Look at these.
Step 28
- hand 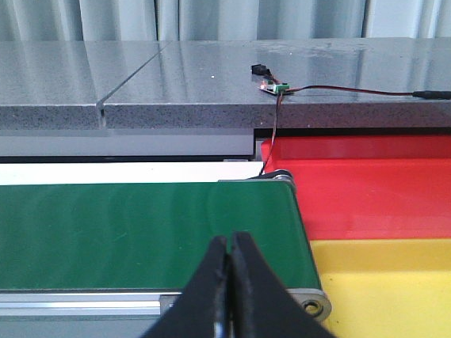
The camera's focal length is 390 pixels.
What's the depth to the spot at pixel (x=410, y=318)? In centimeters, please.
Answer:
32.8 centimetres
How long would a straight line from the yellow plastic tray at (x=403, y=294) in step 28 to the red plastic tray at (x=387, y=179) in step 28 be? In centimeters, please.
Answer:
22.2 centimetres
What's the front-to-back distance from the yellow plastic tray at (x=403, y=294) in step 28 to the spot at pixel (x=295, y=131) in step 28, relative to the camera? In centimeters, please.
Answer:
24.1 centimetres
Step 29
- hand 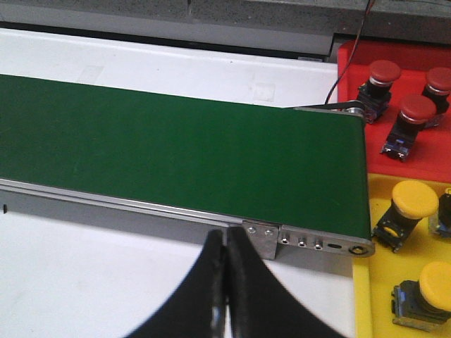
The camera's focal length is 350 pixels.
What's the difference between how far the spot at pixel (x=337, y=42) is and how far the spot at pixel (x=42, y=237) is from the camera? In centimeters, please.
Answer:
15.4 centimetres
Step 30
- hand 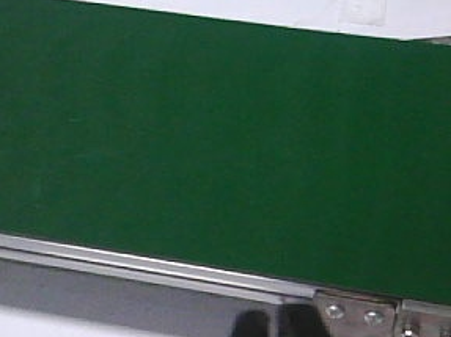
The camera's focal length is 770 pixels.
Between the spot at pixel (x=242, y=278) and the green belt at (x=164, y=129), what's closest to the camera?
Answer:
the spot at pixel (x=242, y=278)
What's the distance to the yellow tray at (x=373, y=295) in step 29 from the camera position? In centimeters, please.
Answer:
33.1 centimetres
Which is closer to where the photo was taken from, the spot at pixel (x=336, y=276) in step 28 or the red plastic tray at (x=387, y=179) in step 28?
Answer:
the spot at pixel (x=336, y=276) in step 28
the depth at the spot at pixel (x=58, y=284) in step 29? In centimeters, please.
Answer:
35.0 centimetres
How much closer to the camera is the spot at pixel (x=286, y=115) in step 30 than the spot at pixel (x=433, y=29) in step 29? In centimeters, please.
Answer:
10.9 centimetres
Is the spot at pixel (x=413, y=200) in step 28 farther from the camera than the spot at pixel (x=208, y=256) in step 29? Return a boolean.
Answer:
true
